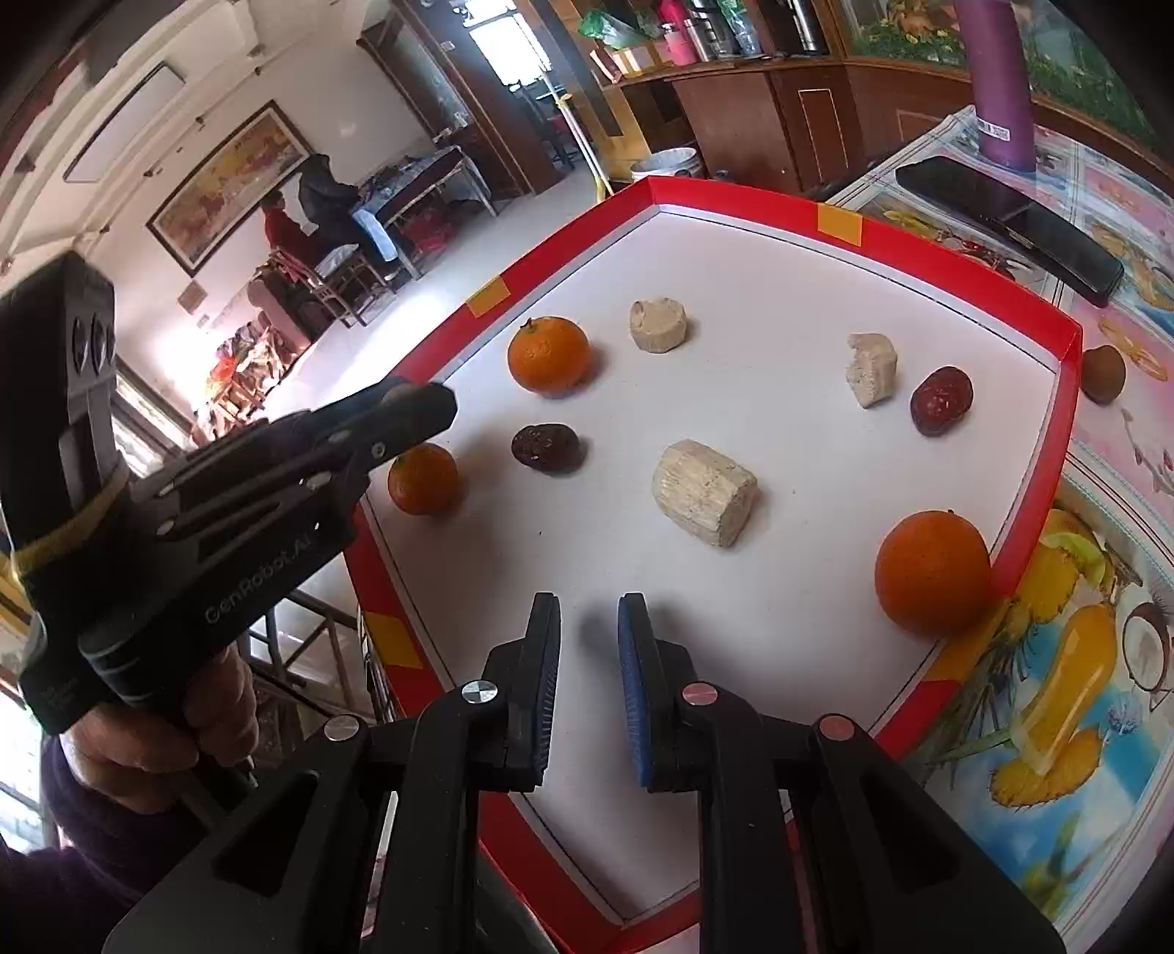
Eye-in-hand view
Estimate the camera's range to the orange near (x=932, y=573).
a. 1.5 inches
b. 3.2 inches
b. 3.2 inches
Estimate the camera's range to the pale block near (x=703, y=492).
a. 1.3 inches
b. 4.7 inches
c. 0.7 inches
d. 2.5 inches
b. 4.7 inches
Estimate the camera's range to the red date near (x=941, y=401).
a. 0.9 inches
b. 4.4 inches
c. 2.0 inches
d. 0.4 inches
b. 4.4 inches
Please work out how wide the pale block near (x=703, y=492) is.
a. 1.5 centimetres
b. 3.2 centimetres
b. 3.2 centimetres
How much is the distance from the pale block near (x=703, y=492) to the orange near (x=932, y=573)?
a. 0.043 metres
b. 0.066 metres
b. 0.066 metres
